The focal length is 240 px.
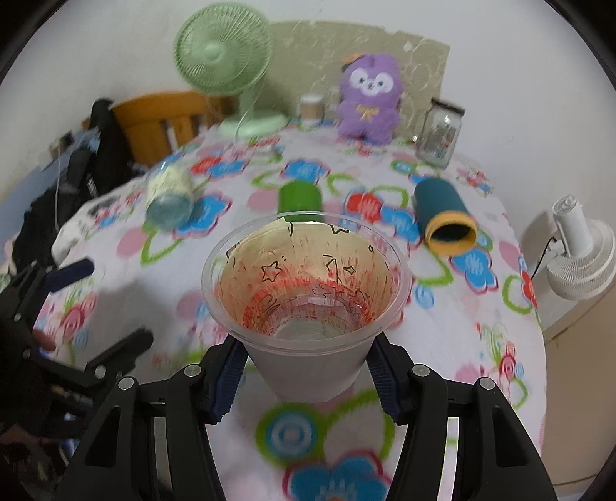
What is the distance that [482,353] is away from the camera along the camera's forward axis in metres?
0.177

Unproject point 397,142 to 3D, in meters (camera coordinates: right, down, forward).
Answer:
(0.213, -0.285, 0.473)

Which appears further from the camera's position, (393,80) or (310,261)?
(393,80)

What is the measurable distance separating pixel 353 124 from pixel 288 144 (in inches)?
5.74

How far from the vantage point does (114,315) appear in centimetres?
19.4

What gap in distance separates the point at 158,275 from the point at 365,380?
23.5 cm

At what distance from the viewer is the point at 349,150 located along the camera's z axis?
1.373ft

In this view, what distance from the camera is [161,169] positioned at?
0.250 meters

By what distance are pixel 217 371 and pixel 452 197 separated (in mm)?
292

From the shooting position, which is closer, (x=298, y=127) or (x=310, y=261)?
(x=310, y=261)

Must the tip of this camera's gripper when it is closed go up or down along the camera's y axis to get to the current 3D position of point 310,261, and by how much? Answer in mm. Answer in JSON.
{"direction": "up", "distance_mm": 38}

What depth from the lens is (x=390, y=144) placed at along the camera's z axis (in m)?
0.457

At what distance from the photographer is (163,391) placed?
0.213 ft

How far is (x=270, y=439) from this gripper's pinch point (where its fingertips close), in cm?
9.8

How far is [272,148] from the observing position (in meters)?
0.417

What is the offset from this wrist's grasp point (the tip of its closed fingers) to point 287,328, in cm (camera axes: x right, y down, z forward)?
(-1.2, 0.3, 1.2)

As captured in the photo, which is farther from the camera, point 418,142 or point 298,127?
point 298,127

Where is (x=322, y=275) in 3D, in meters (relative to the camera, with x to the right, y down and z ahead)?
(0.009, 0.006, 0.125)

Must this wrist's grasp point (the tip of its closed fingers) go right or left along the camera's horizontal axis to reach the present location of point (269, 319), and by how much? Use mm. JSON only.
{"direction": "left", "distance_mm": 22}

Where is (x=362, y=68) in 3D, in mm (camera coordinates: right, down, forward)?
(120, -415, 367)

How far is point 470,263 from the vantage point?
249mm

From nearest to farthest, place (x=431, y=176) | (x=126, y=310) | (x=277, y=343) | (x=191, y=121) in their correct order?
(x=277, y=343), (x=126, y=310), (x=431, y=176), (x=191, y=121)

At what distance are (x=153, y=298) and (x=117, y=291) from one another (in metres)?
0.062

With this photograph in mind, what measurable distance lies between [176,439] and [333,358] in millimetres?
58

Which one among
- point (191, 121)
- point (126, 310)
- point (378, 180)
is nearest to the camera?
point (126, 310)

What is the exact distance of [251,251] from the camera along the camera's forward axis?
0.105m

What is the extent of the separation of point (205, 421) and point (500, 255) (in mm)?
380
